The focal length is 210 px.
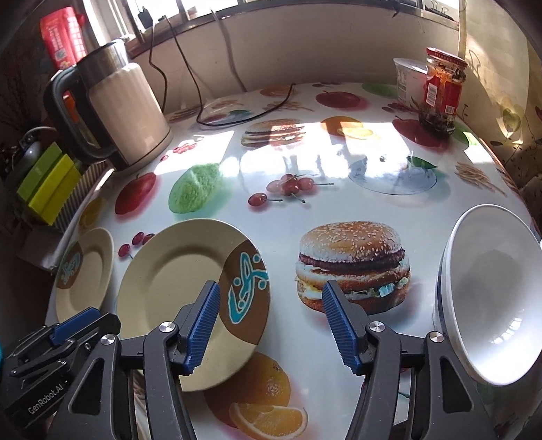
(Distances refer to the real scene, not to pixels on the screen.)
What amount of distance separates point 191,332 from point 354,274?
125 millimetres

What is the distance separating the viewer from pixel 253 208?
209 mm

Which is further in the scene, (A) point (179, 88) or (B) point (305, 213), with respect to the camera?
(A) point (179, 88)

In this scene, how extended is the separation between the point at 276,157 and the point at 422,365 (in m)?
0.24

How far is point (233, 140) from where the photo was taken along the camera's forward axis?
294 millimetres

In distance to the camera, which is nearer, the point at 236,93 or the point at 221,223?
the point at 221,223

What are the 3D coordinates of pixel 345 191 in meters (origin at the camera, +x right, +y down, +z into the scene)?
(0.074, -0.029, 0.201)

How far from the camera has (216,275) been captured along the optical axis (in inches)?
6.43

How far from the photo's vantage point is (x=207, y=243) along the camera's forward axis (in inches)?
6.99

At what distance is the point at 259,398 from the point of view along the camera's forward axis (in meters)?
0.11

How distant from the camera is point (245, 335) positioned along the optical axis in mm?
124

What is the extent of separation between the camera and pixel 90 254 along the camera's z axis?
0.21 meters

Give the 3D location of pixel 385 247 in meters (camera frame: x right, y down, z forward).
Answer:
(0.095, 0.022, 0.158)

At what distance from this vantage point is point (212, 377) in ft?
0.35

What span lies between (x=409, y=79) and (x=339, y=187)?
26.5cm

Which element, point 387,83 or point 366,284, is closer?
point 366,284

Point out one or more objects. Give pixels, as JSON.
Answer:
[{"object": "white bowl", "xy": [493, 295]}]

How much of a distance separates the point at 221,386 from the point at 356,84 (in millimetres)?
544
